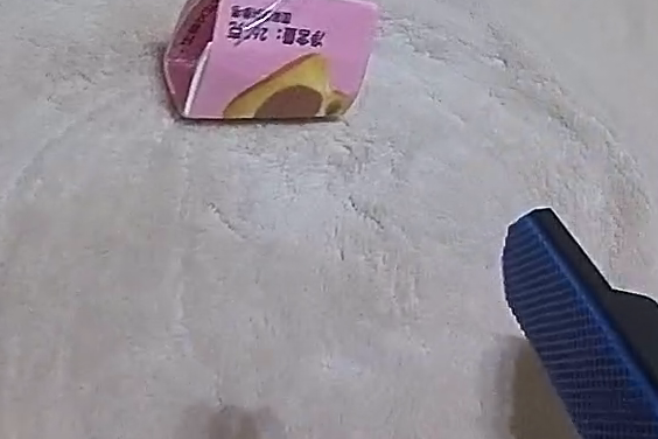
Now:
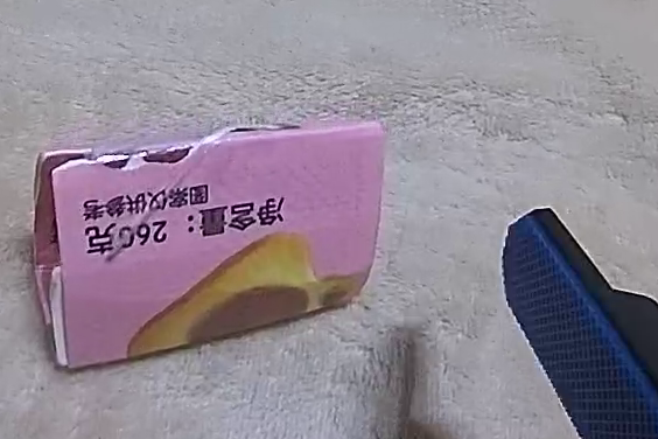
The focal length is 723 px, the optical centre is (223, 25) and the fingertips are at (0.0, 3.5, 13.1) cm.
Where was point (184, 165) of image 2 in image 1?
out of view
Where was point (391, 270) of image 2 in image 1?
[362, 106]
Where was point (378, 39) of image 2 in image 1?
out of view
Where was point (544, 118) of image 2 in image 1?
[453, 49]
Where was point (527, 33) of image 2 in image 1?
out of view
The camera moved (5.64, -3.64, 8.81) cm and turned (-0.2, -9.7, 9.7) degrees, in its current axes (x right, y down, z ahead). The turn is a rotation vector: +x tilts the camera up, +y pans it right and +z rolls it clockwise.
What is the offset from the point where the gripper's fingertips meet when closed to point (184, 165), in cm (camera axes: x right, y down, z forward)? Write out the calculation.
In image 1: out of view, so can't triangulate
Estimated depth ≈ 11.4 cm
Right of the camera = (x - centre x) * depth / focal length = (184 - 223) * 11.4 / 723 = -0.6 cm
Down from the camera = (y - centre y) * depth / focal length = (165 - 25) * 11.4 / 723 = 2.2 cm
Offset = (right, down, depth) - fingertips = (-0.6, 2.2, 11.4) - (0.0, 3.5, 13.1) = (-0.6, -1.3, -1.7) cm
Between the fingers? maybe
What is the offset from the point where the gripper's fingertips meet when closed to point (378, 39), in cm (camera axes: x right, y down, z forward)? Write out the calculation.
In image 1: out of view, so can't triangulate
Estimated depth ≈ 18.5 cm
Right of the camera = (x - centre x) * depth / focal length = (378 - 223) * 18.5 / 723 = 4.0 cm
Down from the camera = (y - centre y) * depth / focal length = (39 - 25) * 18.5 / 723 = 0.4 cm
Offset = (right, down, depth) - fingertips = (4.0, 0.4, 18.5) - (0.0, 3.5, 13.1) = (4.0, -3.1, 5.4) cm
Between the fingers? no
